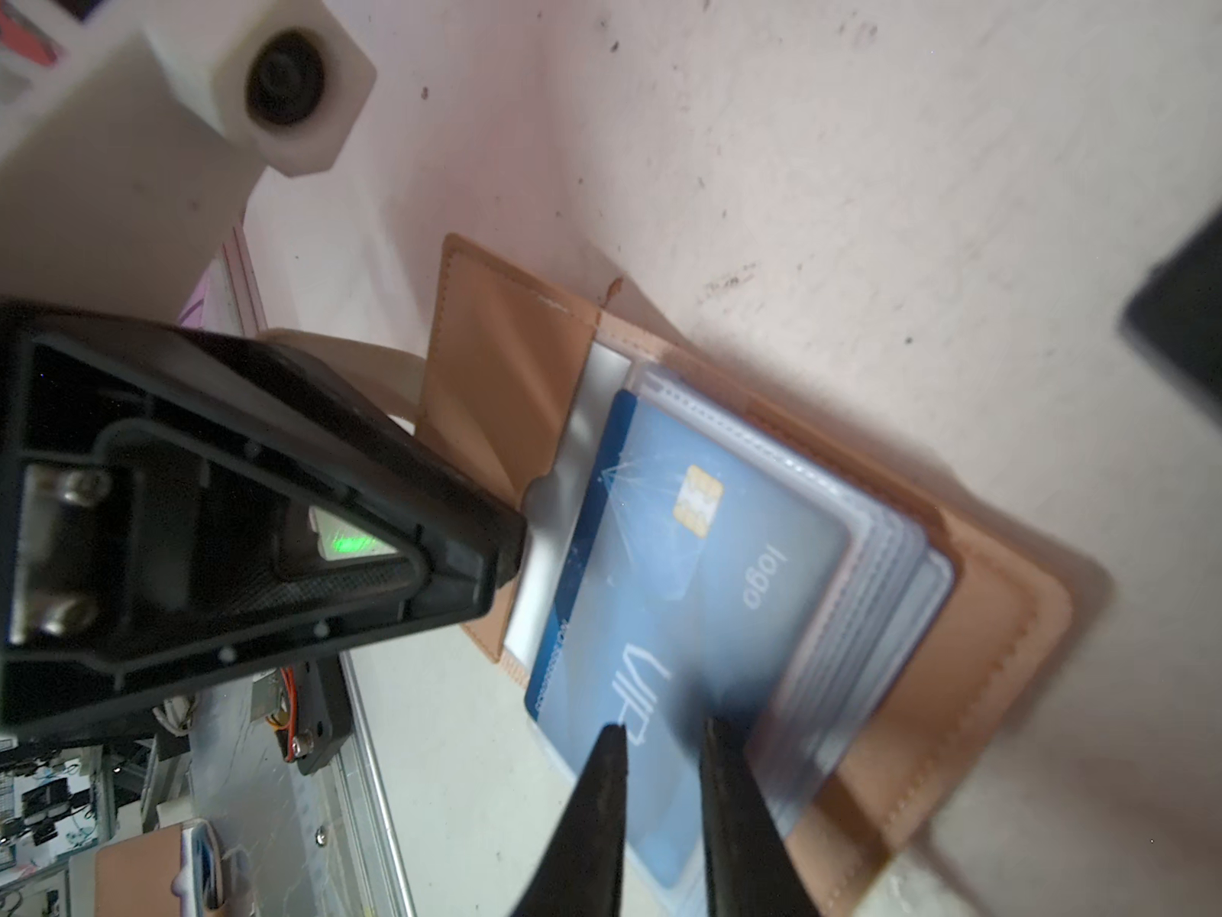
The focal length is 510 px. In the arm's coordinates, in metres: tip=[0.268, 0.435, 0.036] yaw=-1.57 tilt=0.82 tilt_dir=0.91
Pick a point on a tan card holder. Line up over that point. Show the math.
Tan card holder: pixel (977, 635)
Going straight down, the gripper lands at: (687, 733)
Error right in the picture ≈ 0.048 m
Error up in the picture ≈ 0.026 m
Picture right, in the arm's axes = (cos(yaw), sin(yaw)) = (cos(-1.57), sin(-1.57)) = (0.001, -1.000)
Picture up, in the arm's axes = (-sin(yaw), cos(yaw)) = (1.000, 0.001)
Move = error right × picture right + error up × picture up = 0.048 × (0.001, -1.000) + 0.026 × (1.000, 0.001) = (0.026, -0.048) m
Target = tip + move = (0.268, 0.435) + (0.026, -0.048) = (0.294, 0.387) m
Distance to move = √(0.026² + (-0.048)²) = 0.055 m
Lined up already (within 0.02 m)? 0.055 ≥ 0.02, so no
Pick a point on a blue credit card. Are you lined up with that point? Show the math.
Blue credit card: pixel (676, 571)
Going straight down, the gripper lands at: (687, 733)
Error right in the picture ≈ -0.002 m
Error up in the picture ≈ 0.029 m
Picture right, in the arm's axes = (cos(yaw), sin(yaw)) = (cos(-1.57), sin(-1.57)) = (0.001, -1.000)
Picture up, in the arm's axes = (-sin(yaw), cos(yaw)) = (1.000, 0.001)
Move = error right × picture right + error up × picture up = -0.002 × (0.001, -1.000) + 0.029 × (1.000, 0.001) = (0.029, 0.002) m
Target = tip + move = (0.268, 0.435) + (0.029, 0.002) = (0.297, 0.437) m
Distance to move = √(0.029² + 0.002²) = 0.029 m
Lined up (within 0.02 m)? 0.029 ≥ 0.02, so no
